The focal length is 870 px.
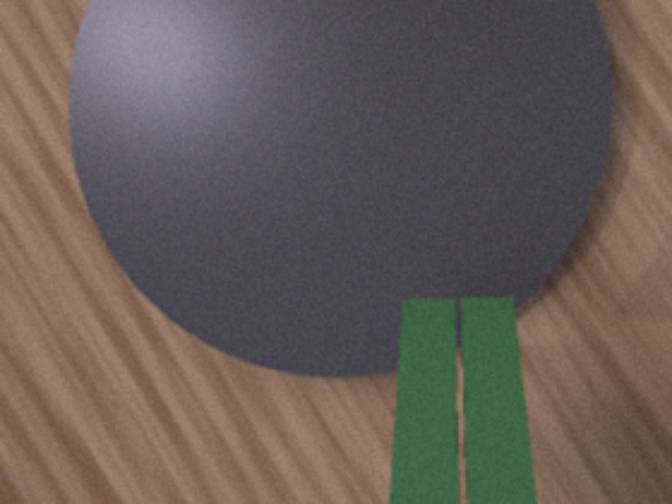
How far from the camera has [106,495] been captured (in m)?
0.172

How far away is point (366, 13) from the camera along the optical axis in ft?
0.517

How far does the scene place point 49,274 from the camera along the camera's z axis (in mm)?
174

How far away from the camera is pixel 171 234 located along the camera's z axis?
0.542ft

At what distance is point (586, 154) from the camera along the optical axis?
0.489 ft

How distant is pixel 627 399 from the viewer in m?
0.151

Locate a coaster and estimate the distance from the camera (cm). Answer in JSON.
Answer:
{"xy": [337, 97], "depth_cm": 15.9}

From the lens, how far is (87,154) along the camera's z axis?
0.169 meters

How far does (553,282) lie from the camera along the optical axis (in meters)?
0.154
